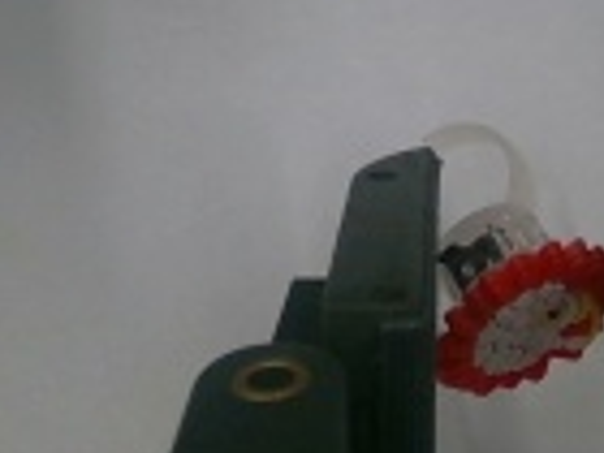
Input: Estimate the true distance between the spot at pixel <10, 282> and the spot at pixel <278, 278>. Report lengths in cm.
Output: About 4.1 centimetres.
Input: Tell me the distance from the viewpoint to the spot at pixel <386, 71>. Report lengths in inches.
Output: About 6.1 inches.
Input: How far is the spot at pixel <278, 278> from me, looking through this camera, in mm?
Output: About 144 millimetres.
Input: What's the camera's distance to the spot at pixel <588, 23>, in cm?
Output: About 15.3 centimetres.
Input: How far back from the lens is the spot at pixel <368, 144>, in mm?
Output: About 150 millimetres.
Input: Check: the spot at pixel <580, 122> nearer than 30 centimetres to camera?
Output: Yes.
